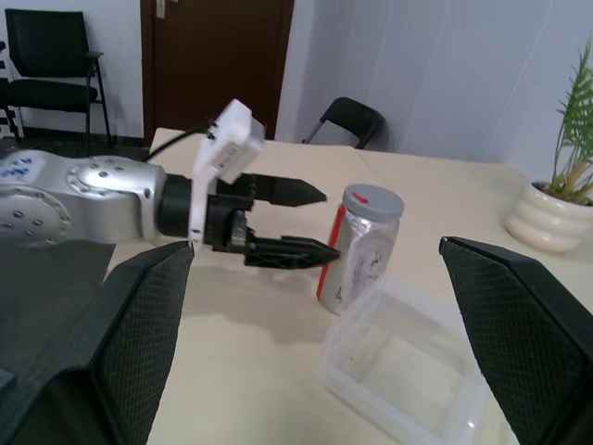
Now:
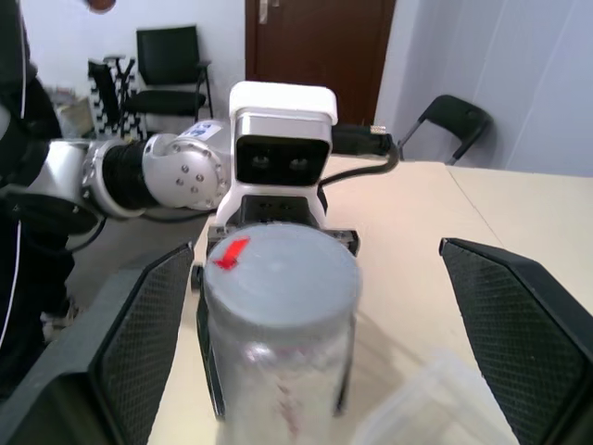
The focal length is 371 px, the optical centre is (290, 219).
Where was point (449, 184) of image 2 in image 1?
[359, 164]
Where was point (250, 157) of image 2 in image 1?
moved
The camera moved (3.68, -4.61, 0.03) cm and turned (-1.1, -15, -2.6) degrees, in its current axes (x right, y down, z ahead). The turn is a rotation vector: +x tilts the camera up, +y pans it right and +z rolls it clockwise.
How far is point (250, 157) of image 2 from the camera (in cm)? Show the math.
In image 1: it moved, so can't triangulate
Depth by eye ≈ 16.4 cm
